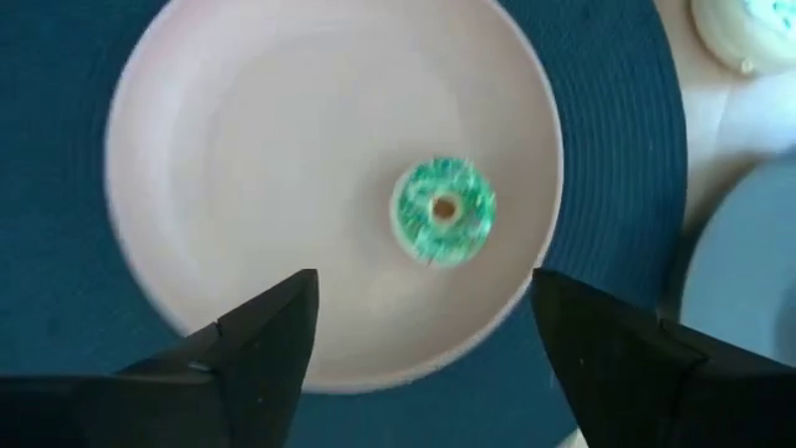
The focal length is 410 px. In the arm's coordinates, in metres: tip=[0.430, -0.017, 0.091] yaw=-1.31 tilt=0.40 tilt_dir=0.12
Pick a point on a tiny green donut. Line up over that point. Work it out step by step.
Tiny green donut: pixel (444, 210)
Going straight down, the gripper lands at: (406, 267)
Offset right in the picture ≈ 0.015 m
Offset up in the picture ≈ 0.026 m
Picture right, in the arm's axes = (cos(yaw), sin(yaw)) = (cos(-1.31), sin(-1.31)) = (0.258, -0.966)
Picture up, in the arm's axes = (-sin(yaw), cos(yaw)) = (0.966, 0.258)
Move = offset right × picture right + offset up × picture up = 0.015 × (0.258, -0.966) + 0.026 × (0.966, 0.258) = (0.029, -0.008) m
Target = tip + move = (0.430, -0.017) + (0.029, -0.008) = (0.459, -0.025) m
Length of the move = √(0.029² + (-0.008)²) = 0.030 m
Lined up before the move (within 0.02 m)? 0.030 ≥ 0.02, so no
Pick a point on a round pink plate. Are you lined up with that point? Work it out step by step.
Round pink plate: pixel (250, 149)
Going straight down, the gripper lands at: (406, 267)
Offset right in the picture ≈ -0.074 m
Offset up in the picture ≈ 0.055 m
Picture right, in the arm's axes = (cos(yaw), sin(yaw)) = (cos(-1.31), sin(-1.31)) = (0.258, -0.966)
Picture up, in the arm's axes = (-sin(yaw), cos(yaw)) = (0.966, 0.258)
Move = offset right × picture right + offset up × picture up = -0.074 × (0.258, -0.966) + 0.055 × (0.966, 0.258) = (0.034, 0.086) m
Target = tip + move = (0.430, -0.017) + (0.034, 0.086) = (0.464, 0.069) m
Length of the move = √(0.034² + 0.086²) = 0.092 m
Lined up (within 0.02 m)? 0.092 ≥ 0.02, so no
